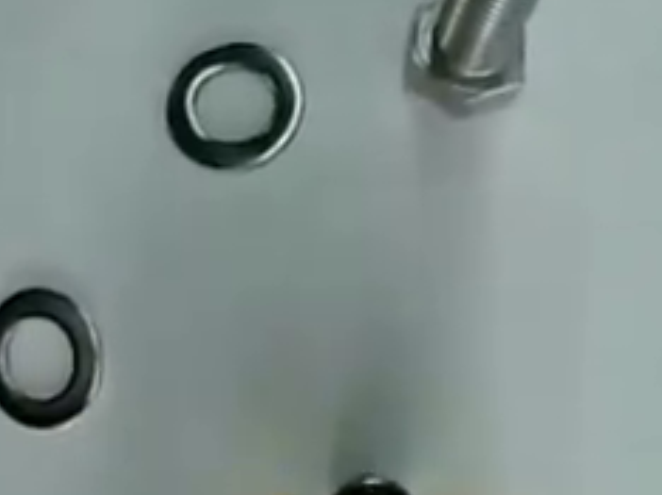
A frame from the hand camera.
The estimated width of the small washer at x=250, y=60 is 35 millimetres.
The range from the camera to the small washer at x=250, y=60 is 152 millimetres.
